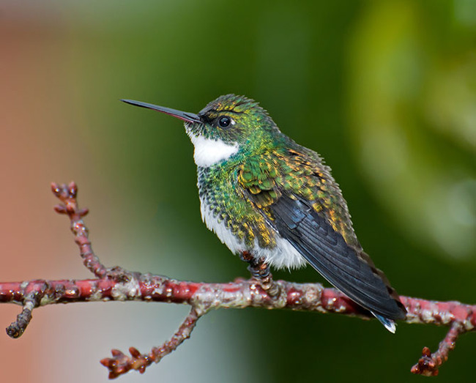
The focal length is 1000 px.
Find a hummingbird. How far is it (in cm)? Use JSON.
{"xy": [277, 202], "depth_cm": 26.3}
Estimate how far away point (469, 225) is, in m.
0.300
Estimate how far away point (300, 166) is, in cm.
26.7
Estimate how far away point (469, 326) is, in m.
0.276
